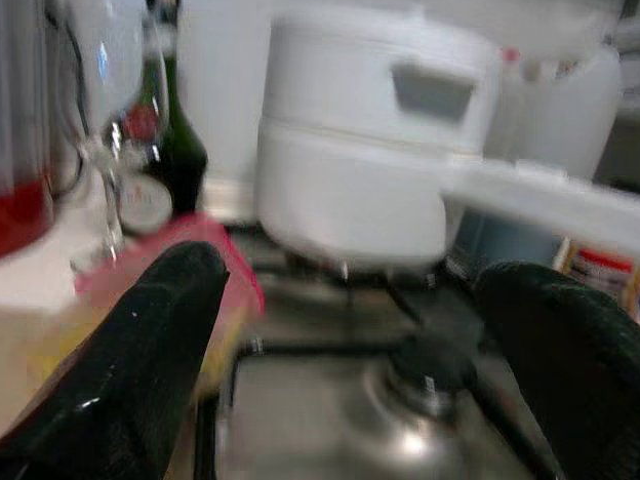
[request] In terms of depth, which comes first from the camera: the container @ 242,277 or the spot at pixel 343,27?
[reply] the container @ 242,277
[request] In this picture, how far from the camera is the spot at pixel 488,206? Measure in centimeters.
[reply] about 28.3 centimeters
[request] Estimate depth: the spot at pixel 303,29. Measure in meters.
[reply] about 0.290 meters
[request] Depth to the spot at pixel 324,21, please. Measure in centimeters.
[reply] about 27.7 centimeters
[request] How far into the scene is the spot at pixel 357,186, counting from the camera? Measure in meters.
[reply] about 0.286 meters
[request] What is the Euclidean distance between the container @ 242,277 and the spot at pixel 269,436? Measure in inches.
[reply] about 2.9 inches
